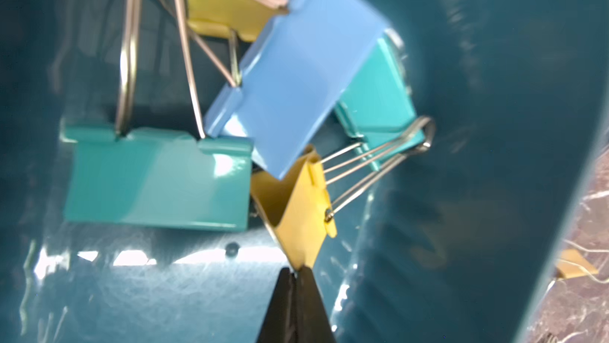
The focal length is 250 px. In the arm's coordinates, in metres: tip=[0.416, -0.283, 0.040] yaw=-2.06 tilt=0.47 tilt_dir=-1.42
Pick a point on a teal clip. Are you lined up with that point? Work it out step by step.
Teal clip: at (158, 178)
Going straight down, the gripper lands at: (282, 255)
Offset right in the picture ≈ -0.042 m
Offset up in the picture ≈ 0.042 m
Picture right, in the arm's axes = (cos(yaw), sin(yaw)) = (cos(-2.06), sin(-2.06)) = (-0.470, -0.883)
Picture up, in the arm's axes = (-sin(yaw), cos(yaw)) = (0.883, -0.470)
Move = offset right * picture right + offset up * picture up = -0.042 * (-0.470, -0.883) + 0.042 * (0.883, -0.470) = (0.057, 0.017) m
New position = tip + move = (0.416, -0.283) + (0.057, 0.017) = (0.473, -0.266) m
Length of the move = sqrt(0.057^2 + 0.017^2) = 0.059 m
Lined up (within 0.02 m)? 0.059 >= 0.02, so no
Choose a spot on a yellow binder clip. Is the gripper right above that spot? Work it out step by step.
Yellow binder clip: at (297, 232)
Going straight down, the gripper lands at: (282, 255)
Offset right in the picture ≈ 0.000 m
Offset up in the picture ≈ 0.018 m
Picture right, in the arm's axes = (cos(yaw), sin(yaw)) = (cos(-2.06), sin(-2.06)) = (-0.470, -0.883)
Picture up, in the arm's axes = (-sin(yaw), cos(yaw)) = (0.883, -0.470)
Move = offset right * picture right + offset up * picture up = 0.000 * (-0.470, -0.883) + 0.018 * (0.883, -0.470) = (0.016, -0.008) m
New position = tip + move = (0.416, -0.283) + (0.016, -0.008) = (0.432, -0.291) m
Length of the move = sqrt(0.016^2 + (-0.008)^2) = 0.018 m
Lined up (within 0.02 m)? 0.018 < 0.02, so yes
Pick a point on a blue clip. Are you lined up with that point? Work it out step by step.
Blue clip: at (302, 61)
Going straight down, the gripper lands at: (282, 255)
Offset right in the picture ≈ -0.001 m
Offset up in the picture ≈ 0.074 m
Picture right, in the arm's axes = (cos(yaw), sin(yaw)) = (cos(-2.06), sin(-2.06)) = (-0.470, -0.883)
Picture up, in the arm's axes = (-sin(yaw), cos(yaw)) = (0.883, -0.470)
Move = offset right * picture right + offset up * picture up = -0.001 * (-0.470, -0.883) + 0.074 * (0.883, -0.470) = (0.066, -0.034) m
New position = tip + move = (0.416, -0.283) + (0.066, -0.034) = (0.482, -0.317) m
Length of the move = sqrt(0.066^2 + (-0.034)^2) = 0.074 m
Lined up (within 0.02 m)? 0.074 >= 0.02, so no
